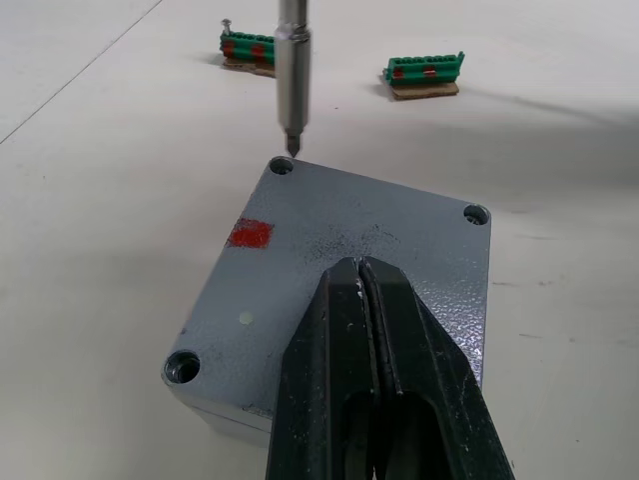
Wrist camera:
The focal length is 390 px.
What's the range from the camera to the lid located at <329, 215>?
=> 4.4 inches
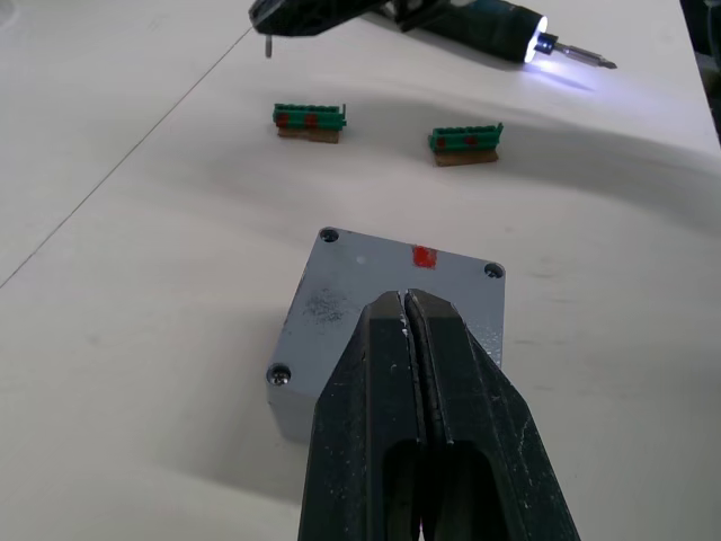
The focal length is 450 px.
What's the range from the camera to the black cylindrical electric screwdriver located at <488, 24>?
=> 13.7 inches
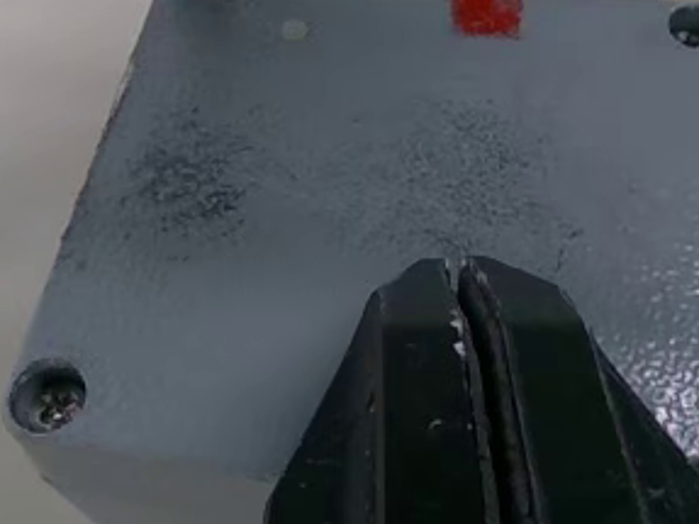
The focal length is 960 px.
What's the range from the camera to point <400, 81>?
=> 4.5 inches
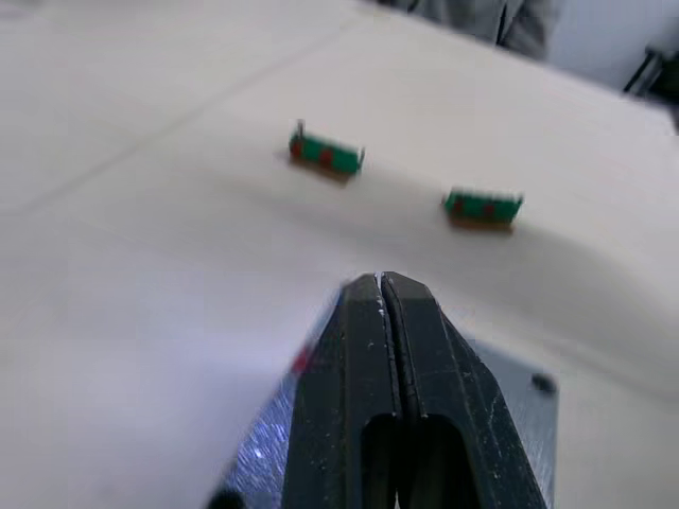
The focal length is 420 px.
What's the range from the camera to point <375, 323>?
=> 2.8 inches
